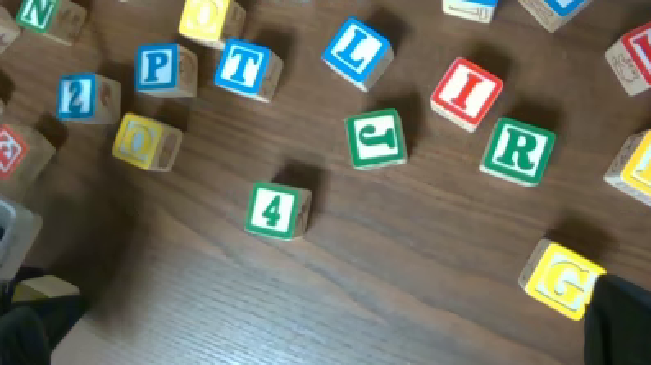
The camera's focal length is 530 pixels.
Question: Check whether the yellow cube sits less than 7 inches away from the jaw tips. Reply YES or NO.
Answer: NO

